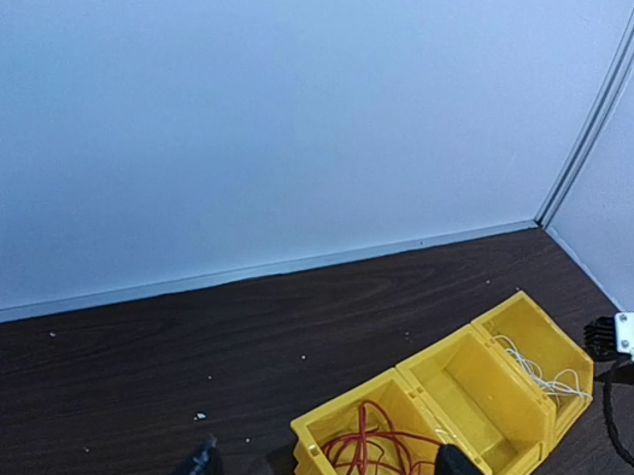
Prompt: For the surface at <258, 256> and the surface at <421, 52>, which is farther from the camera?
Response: The surface at <258, 256> lies farther out.

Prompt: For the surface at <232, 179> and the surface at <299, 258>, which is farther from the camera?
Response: The surface at <299, 258> lies farther out.

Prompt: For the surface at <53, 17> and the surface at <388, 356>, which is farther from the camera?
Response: The surface at <388, 356> lies farther out.

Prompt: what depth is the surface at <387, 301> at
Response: Roughly 55.1 centimetres.

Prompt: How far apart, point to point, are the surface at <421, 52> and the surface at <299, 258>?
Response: Looks like 33.1 centimetres.

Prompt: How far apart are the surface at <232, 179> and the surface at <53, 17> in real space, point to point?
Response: Roughly 26.9 centimetres in a straight line.

